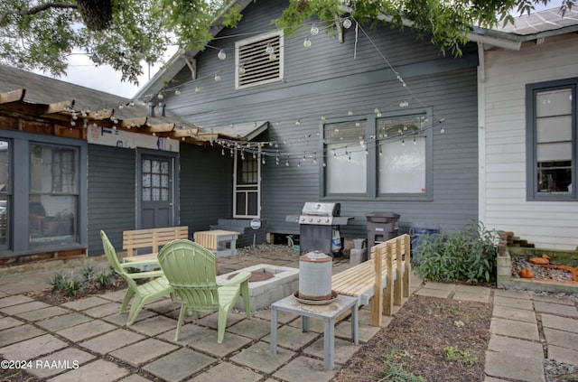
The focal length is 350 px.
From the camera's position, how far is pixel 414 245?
243 inches

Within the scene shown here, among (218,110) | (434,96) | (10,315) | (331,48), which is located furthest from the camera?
(218,110)

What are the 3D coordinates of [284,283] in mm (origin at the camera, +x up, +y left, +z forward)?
(-1087, 59, 4109)

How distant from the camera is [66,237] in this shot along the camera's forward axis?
19.7 feet

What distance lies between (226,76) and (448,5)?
569cm

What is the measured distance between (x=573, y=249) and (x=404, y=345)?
4.15 m

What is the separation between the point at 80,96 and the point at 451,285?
7.59 metres

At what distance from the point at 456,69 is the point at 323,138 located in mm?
2885

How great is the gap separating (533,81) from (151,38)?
8075 millimetres

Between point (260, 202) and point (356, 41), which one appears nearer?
point (356, 41)

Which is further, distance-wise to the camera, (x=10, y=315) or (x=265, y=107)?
(x=265, y=107)

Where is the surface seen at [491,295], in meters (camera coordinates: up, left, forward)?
(-1.30, -2.51, 4.32)

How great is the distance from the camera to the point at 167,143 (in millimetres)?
7484

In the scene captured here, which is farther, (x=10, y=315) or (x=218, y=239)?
(x=218, y=239)

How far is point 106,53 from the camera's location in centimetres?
820

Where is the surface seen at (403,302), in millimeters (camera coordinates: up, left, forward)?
(-1280, -1317, 4016)

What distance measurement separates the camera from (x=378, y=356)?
2.66 meters

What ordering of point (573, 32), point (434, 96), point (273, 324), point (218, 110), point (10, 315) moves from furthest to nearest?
point (218, 110)
point (434, 96)
point (573, 32)
point (10, 315)
point (273, 324)

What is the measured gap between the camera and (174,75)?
1020cm

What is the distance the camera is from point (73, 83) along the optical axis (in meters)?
7.80

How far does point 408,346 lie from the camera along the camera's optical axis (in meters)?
2.85

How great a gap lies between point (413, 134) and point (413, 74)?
1.16 metres

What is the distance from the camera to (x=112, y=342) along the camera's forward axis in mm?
2898
